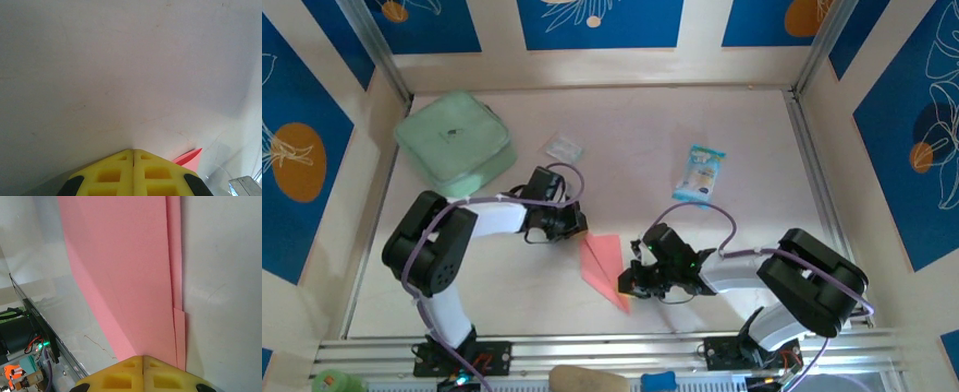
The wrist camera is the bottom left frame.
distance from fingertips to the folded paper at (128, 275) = 5 centimetres.
